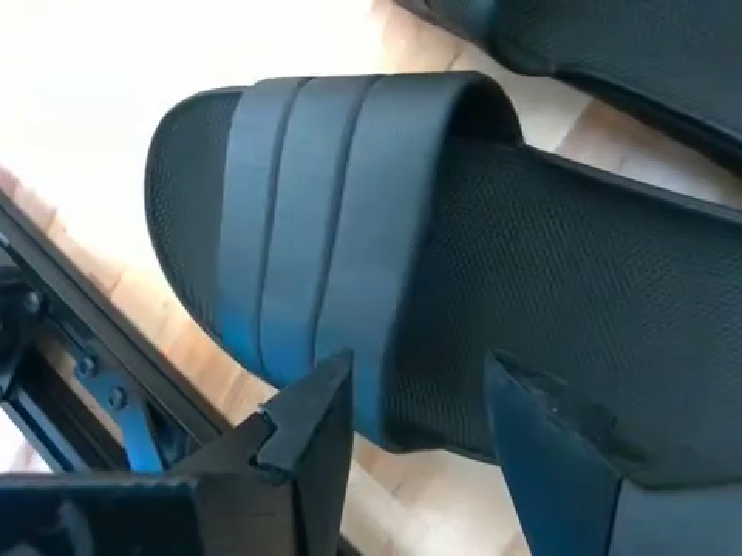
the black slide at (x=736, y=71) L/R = right
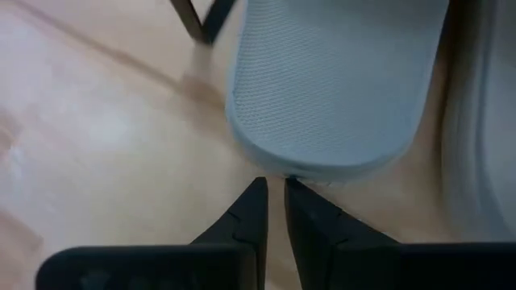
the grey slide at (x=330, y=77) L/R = right
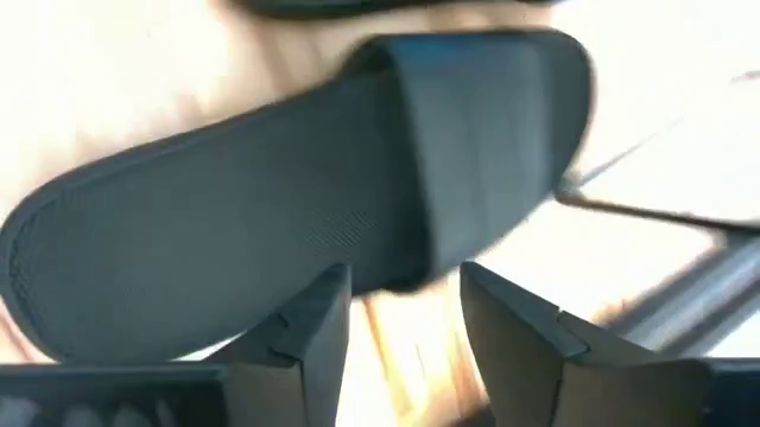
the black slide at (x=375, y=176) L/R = left
